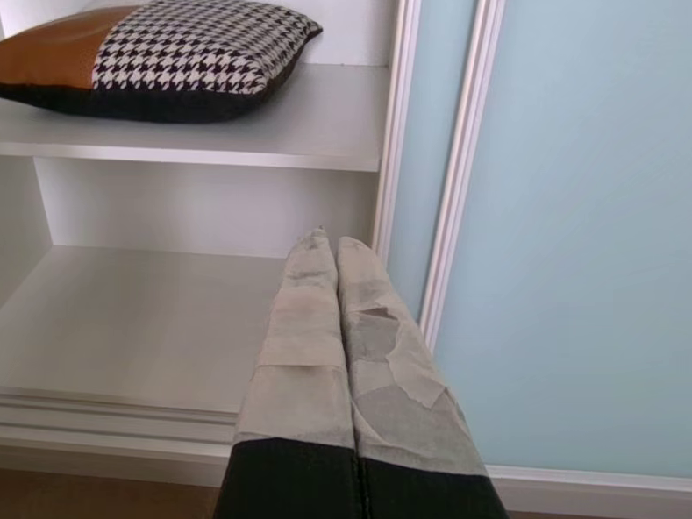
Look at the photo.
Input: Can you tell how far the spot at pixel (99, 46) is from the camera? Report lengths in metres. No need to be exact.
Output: 0.71
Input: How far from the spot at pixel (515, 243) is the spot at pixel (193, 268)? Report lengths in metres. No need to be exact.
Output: 0.80
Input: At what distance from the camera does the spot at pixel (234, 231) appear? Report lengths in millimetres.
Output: 1294
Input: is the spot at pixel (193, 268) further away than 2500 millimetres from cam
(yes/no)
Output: No.
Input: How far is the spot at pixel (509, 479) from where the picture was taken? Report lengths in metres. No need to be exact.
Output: 0.87
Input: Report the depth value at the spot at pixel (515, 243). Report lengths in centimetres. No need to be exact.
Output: 68
